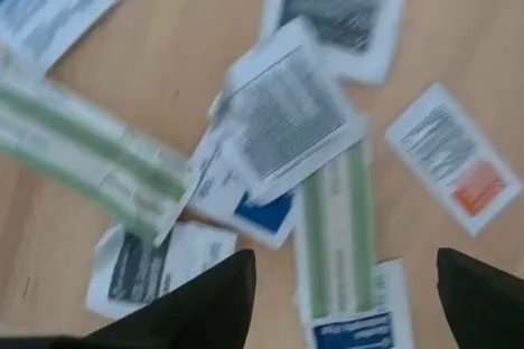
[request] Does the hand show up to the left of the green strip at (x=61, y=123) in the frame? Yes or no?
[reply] No
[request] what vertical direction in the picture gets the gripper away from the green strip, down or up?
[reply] Down
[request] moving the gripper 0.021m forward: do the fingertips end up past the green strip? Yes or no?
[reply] No
